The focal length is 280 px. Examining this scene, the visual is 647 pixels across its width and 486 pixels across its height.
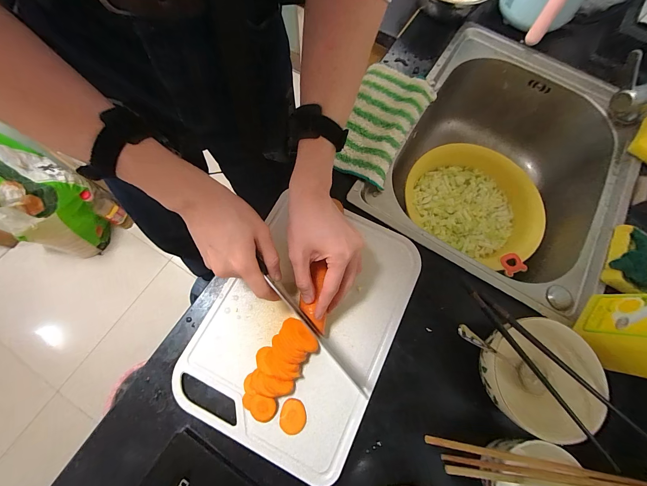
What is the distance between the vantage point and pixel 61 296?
1229 mm

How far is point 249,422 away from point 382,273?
10.14 inches

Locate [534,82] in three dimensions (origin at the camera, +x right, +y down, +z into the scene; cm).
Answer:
(43.9, -33.3, 58.1)

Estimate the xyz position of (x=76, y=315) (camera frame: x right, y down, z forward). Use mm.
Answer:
(-1049, 306, 1186)

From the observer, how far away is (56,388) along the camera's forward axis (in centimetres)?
106.3

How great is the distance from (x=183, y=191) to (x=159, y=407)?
0.275m

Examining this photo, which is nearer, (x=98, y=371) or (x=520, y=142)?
(x=520, y=142)

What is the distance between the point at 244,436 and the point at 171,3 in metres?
0.468

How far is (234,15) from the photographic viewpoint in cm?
30.5

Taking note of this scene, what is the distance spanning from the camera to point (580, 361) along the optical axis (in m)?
0.334

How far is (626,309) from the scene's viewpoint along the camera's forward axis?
34.9cm

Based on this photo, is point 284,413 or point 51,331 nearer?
point 284,413

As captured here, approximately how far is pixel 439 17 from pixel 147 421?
0.872 m

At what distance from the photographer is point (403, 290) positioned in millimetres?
403

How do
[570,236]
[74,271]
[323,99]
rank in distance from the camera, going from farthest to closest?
[74,271] > [570,236] > [323,99]

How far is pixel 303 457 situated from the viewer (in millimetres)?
333

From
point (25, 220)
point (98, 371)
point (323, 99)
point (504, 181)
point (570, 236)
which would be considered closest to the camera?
point (323, 99)

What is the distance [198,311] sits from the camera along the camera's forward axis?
39.0 cm

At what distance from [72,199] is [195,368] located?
44.19 inches

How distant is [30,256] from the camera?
49.83 inches

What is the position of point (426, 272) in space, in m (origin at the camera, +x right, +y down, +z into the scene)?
(0.152, 0.044, 0.411)

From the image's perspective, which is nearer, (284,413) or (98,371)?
(284,413)

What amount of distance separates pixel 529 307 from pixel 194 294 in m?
1.115
